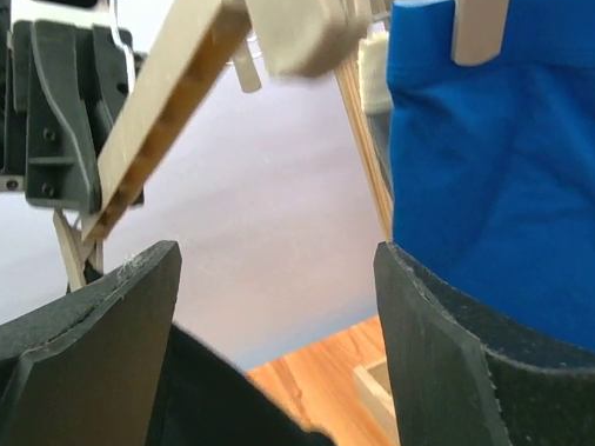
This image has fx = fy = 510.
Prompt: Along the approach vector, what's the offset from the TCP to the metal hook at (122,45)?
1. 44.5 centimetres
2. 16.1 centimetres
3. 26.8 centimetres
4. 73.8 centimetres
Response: 2

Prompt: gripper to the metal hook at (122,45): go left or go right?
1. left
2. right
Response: 1

